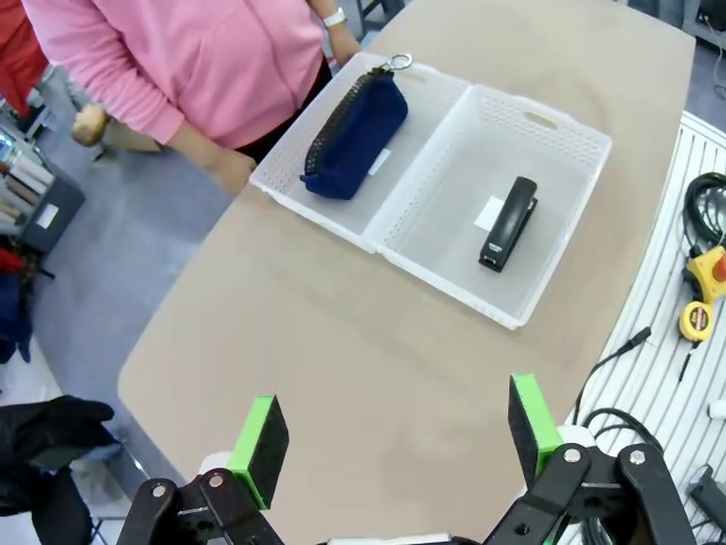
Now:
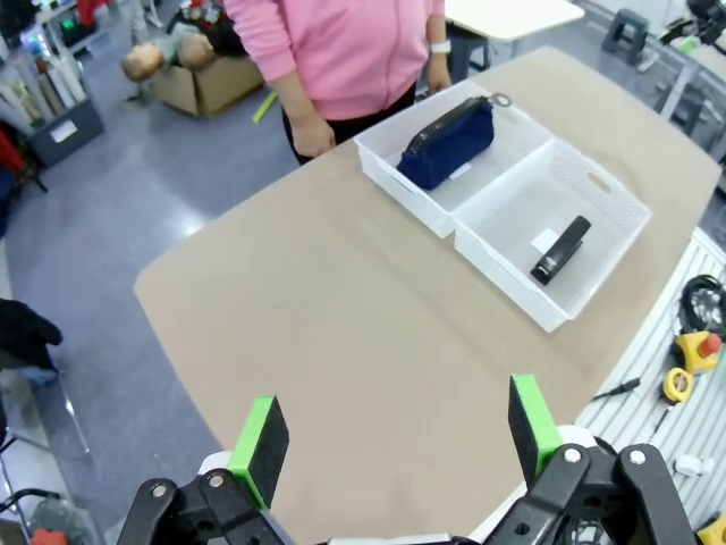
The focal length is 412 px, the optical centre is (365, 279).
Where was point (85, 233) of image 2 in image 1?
[101, 303]
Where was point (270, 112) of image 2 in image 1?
hidden
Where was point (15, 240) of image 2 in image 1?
[42, 332]
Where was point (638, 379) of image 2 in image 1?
[648, 329]
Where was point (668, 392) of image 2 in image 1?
[687, 333]
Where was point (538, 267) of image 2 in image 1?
[483, 256]
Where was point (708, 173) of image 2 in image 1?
[682, 49]
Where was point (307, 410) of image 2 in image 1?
[285, 474]
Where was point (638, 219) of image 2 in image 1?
[599, 150]
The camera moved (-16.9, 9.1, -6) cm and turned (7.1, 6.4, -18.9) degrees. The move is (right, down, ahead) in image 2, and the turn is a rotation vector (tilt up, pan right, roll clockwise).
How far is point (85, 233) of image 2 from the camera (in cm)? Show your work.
Same point in image 1: (101, 303)
Lens distortion: too large to triangulate
Depth by eye ≈ 181.3 cm
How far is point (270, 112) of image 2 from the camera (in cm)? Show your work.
Same point in image 1: hidden, so can't triangulate
Depth by eye ≈ 219.4 cm
